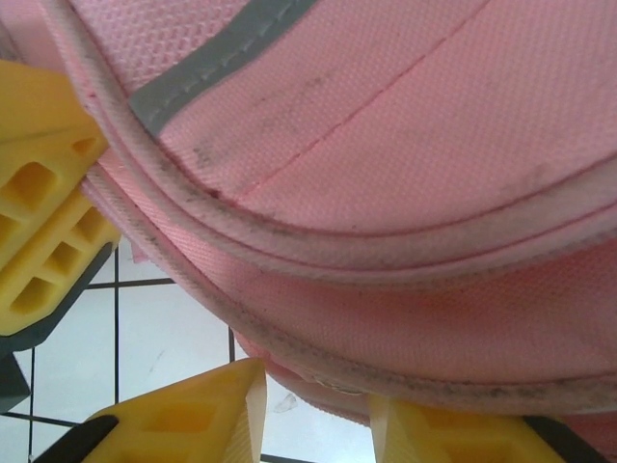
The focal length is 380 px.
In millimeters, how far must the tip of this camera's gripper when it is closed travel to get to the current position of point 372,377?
31

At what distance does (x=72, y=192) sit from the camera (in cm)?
9.5

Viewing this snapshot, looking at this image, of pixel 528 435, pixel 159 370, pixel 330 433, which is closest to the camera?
pixel 528 435

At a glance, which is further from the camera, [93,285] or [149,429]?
[93,285]

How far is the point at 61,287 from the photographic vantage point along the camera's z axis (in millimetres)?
106

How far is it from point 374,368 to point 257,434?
0.036 meters

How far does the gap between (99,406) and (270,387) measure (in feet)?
0.471

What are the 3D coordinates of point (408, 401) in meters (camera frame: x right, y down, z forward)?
(0.018, 0.029, 0.066)

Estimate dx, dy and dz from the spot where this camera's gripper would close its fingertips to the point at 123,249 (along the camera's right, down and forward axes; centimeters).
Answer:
(-13.3, -2.5, 17.6)

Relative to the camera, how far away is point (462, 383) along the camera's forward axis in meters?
0.061

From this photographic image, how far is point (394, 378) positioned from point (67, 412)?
311 mm

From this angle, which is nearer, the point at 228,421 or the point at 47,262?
the point at 228,421

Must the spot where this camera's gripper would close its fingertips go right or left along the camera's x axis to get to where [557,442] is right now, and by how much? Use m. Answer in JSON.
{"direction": "right", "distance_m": 0.035}

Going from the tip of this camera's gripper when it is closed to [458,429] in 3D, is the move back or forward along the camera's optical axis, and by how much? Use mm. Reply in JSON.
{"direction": "back", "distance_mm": 34}

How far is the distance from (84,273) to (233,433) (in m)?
0.077

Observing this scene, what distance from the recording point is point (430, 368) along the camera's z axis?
6.2cm

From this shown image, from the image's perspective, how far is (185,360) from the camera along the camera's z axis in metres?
0.236

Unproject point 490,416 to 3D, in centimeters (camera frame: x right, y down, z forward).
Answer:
(3.0, 3.0, 6.2)

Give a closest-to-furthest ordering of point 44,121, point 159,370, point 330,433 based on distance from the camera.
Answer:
1. point 44,121
2. point 330,433
3. point 159,370

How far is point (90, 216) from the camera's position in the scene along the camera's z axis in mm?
106

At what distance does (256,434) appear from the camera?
0.082m

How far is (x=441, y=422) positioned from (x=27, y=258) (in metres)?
0.100

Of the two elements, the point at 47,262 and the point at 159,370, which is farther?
the point at 159,370

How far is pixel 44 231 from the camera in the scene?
95 millimetres

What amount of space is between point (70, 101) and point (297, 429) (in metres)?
0.181

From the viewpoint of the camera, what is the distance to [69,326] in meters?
0.289

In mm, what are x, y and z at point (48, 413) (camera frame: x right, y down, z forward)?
(-200, 137, 291)
